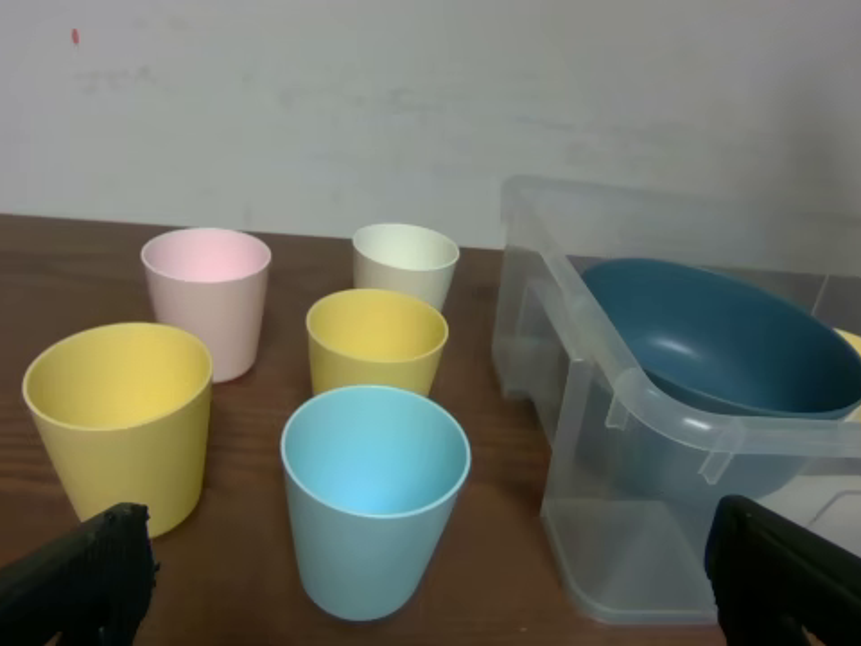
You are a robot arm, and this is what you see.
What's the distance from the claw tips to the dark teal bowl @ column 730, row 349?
37.5 centimeters
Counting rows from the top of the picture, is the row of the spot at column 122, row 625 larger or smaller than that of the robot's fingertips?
Larger
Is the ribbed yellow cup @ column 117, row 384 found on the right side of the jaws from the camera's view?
No
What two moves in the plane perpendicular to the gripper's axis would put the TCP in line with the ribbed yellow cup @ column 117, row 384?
Left 15.2 centimeters; down 8.4 centimeters
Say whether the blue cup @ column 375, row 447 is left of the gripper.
Yes
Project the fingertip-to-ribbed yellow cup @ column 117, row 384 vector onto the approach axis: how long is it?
17.8 centimeters
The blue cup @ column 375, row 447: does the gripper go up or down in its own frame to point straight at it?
Down
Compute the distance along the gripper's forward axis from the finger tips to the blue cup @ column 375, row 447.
15.2 centimeters
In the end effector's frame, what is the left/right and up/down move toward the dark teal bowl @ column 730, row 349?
Right 21.6 centimeters; down 12.0 centimeters
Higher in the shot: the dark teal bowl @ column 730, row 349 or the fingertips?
The dark teal bowl @ column 730, row 349
